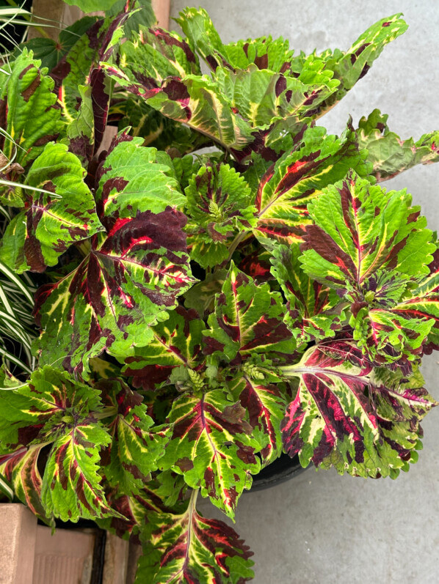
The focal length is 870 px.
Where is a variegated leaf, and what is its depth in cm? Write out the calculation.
Position in the image: (115, 291)
Endpoints: (43, 363), (184, 217)
Apparent size = sqrt((184 - 43)**2 + (363 - 217)**2) = 203 px
Actual size ~ 15.0 cm
Depth = focal length * actual size / apparent size = 870 * 15.0 / 203 = 64.3 cm
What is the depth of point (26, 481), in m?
0.75
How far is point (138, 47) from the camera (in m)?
0.72
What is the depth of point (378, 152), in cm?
80.2
